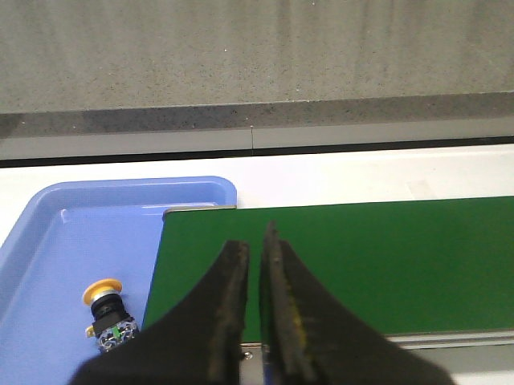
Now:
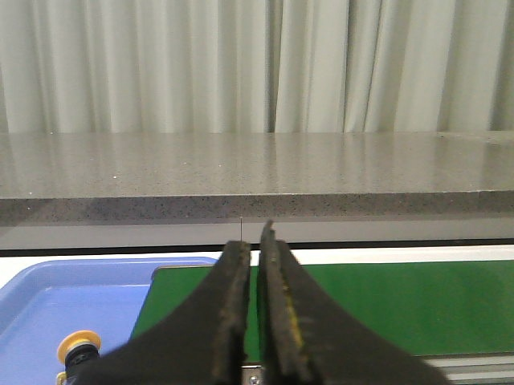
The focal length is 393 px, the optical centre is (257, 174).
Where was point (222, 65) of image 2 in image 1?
out of view
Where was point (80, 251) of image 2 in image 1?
[88, 160]
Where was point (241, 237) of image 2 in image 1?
[253, 146]
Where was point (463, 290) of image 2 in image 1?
[484, 238]
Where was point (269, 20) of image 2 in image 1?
out of view
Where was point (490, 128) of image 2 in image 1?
out of view
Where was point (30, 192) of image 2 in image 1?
[22, 103]
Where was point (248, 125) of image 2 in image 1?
out of view
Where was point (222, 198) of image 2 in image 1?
[229, 107]
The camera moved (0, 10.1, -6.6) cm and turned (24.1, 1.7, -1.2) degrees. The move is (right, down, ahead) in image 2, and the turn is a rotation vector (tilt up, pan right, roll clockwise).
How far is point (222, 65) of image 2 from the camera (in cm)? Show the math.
Match in image 1: out of view, so can't triangulate
Depth by eye ≈ 116.0 cm
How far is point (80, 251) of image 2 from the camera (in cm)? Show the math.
Match in image 1: (88, 160)
Lens distortion: small
With the camera's turn undone = (88, 160) rotated by (-24.1, -1.7, 1.2) degrees = (59, 330)
Shift in y = 330 - 251 = 79 px
Pixels from centre = 330 - 174 = 156 px
Depth = (focal length · move down - pixels from centre · move ahead) / shift = (393 · 10.1 - 156 · (-6.6)) / 79 = (3969.3 - (-1029.6)) / 79 = 4998.9 / 79 = 63.3 cm
